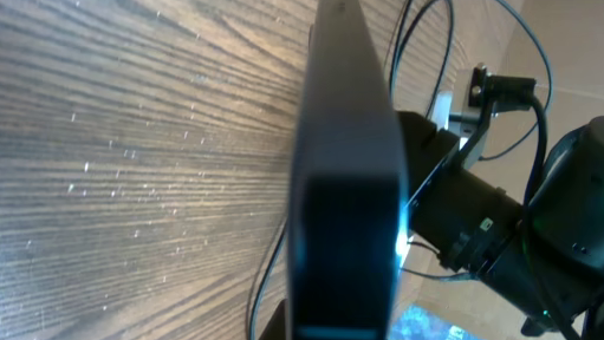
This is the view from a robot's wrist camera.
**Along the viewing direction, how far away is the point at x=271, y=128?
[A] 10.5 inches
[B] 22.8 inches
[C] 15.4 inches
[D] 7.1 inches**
[A] 10.5 inches

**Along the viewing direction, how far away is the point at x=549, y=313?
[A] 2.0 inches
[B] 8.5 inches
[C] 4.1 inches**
[B] 8.5 inches

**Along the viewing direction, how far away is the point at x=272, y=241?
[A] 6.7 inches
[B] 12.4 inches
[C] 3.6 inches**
[B] 12.4 inches

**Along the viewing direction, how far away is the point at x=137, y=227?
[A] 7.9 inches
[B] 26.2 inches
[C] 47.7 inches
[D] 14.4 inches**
[A] 7.9 inches

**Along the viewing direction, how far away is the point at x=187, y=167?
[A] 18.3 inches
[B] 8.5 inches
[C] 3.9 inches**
[B] 8.5 inches

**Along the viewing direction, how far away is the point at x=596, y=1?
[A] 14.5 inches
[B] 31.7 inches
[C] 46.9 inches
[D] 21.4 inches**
[B] 31.7 inches

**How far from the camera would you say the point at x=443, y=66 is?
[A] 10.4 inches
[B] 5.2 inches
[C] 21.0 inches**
[C] 21.0 inches

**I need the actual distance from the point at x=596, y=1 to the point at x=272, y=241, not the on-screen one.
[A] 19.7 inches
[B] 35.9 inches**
[B] 35.9 inches

